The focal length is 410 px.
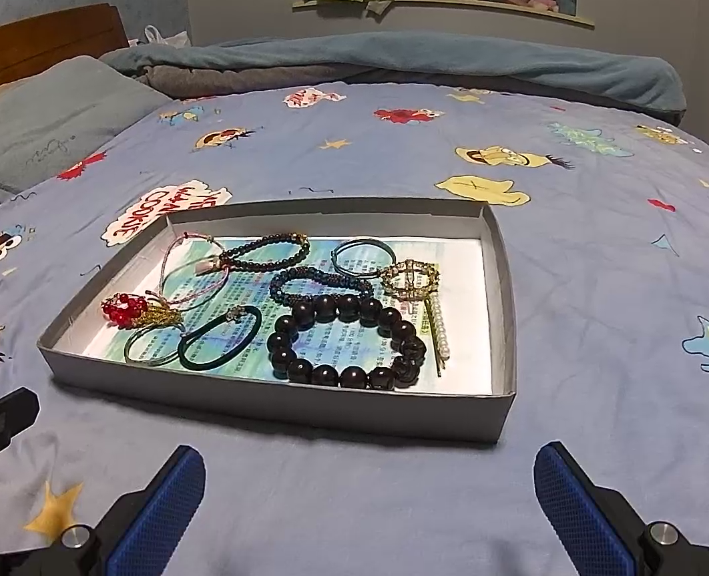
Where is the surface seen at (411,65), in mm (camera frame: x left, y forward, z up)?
(-151, 1010, 621)

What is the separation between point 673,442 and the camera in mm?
152

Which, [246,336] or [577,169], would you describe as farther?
[577,169]

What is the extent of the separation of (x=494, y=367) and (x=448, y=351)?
0.027 m

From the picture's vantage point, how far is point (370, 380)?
0.201m

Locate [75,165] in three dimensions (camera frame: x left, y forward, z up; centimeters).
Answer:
(56.9, 67.8, 27.0)

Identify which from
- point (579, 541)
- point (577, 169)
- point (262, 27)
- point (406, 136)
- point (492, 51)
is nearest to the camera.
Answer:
point (579, 541)

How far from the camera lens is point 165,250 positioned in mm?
361

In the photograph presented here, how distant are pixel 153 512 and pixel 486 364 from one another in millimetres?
179

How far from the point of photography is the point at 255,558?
0.135 meters

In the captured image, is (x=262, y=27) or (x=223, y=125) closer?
(x=223, y=125)

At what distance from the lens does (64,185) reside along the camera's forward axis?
589 millimetres

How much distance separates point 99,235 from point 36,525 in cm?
35.7

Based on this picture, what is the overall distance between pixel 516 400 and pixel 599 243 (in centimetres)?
20.4

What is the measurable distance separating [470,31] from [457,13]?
0.388 feet

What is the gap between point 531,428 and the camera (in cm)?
17.4

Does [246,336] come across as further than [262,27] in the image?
No

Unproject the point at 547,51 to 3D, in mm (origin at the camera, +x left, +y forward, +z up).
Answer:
(-524, 923, 681)

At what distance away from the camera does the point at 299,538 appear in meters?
0.142

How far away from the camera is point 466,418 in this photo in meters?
0.163

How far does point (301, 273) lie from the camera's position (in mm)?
299

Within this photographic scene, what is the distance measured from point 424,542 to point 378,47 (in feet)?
3.849

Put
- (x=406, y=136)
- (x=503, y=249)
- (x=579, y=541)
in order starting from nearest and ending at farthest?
(x=579, y=541) → (x=503, y=249) → (x=406, y=136)
